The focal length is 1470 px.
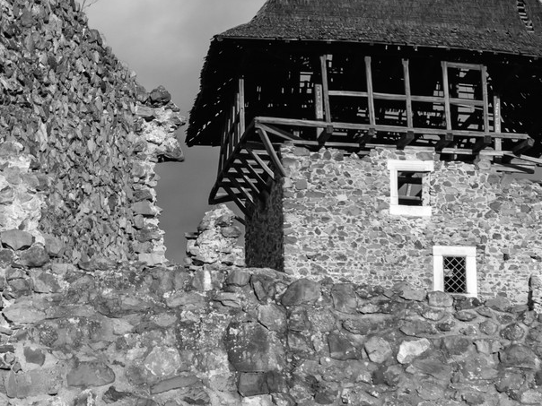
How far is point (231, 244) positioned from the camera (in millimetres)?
24404

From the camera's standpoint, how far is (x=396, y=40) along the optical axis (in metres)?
26.1

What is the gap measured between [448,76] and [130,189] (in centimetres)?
1583

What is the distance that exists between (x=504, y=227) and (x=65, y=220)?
1833cm

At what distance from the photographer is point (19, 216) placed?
868cm

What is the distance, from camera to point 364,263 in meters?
26.3

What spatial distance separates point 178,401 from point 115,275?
0.85 metres

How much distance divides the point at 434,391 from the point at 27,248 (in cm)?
249

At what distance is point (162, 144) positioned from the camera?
12428 millimetres

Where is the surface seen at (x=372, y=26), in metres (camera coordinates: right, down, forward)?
(1.79, -3.14, 26.52)

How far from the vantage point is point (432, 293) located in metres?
8.66

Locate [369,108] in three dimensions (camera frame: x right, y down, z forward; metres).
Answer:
(1.69, -1.63, 25.78)

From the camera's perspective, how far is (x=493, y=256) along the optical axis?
2700 cm

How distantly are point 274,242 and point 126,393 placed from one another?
1876 cm

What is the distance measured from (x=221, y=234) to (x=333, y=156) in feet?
10.9

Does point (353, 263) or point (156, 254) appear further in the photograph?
point (353, 263)

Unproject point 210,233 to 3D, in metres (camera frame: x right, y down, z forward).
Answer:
(-0.97, 0.49, 23.71)

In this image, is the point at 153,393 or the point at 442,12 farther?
the point at 442,12

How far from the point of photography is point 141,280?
27.8 ft

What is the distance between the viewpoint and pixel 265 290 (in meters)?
8.43

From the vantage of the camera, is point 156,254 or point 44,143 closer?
point 44,143

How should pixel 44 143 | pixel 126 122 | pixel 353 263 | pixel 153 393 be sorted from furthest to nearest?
pixel 353 263 > pixel 126 122 > pixel 44 143 > pixel 153 393

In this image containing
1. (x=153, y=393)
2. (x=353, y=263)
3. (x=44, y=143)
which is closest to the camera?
(x=153, y=393)
